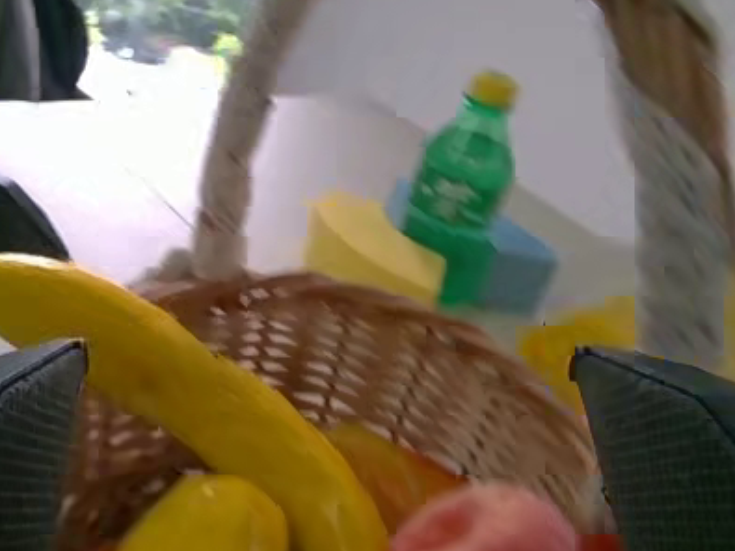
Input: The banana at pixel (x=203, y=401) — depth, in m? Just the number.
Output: 0.218
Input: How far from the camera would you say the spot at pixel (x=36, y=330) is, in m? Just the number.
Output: 0.197
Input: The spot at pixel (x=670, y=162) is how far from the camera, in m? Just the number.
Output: 0.124
